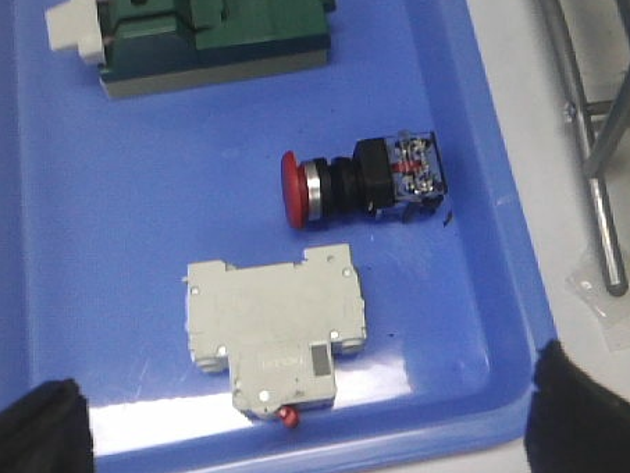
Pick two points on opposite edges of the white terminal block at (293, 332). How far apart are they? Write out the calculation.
Actual size ≈ 7.7 cm
Edges: (189, 346), (365, 323)
Apparent size = sqrt((365 - 189)^2 + (346 - 323)^2) = 177 px
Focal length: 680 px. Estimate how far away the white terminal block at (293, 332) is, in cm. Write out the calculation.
Distance from the camera = focal length * actual size / apparent size = 680 * 7.7 / 177 = 29.6 cm
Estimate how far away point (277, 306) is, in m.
0.299
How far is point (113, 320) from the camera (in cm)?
33.2
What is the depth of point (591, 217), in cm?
34.9
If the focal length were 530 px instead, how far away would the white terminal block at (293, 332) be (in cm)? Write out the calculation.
Distance from the camera = focal length * actual size / apparent size = 530 * 7.7 / 177 = 23.1 cm
